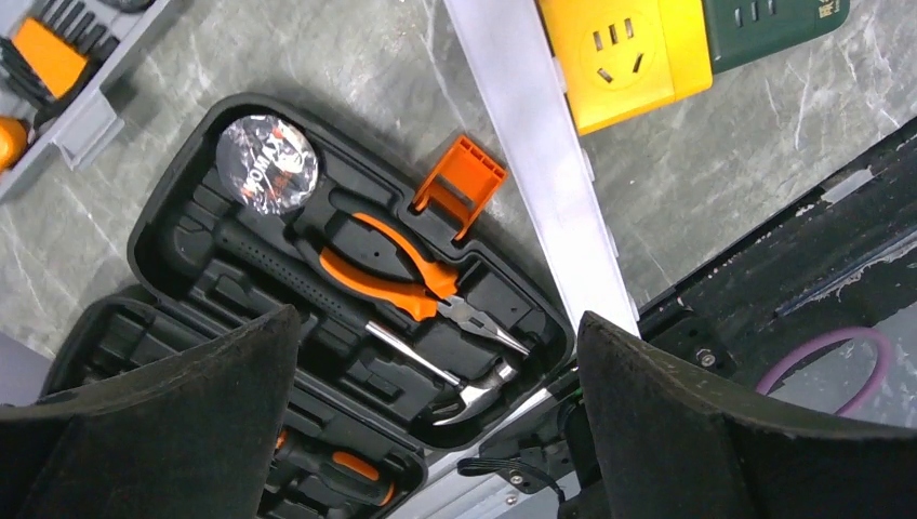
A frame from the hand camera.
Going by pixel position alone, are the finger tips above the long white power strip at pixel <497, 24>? no
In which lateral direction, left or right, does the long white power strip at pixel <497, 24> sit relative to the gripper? right
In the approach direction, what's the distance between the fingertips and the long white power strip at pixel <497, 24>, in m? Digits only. 0.095
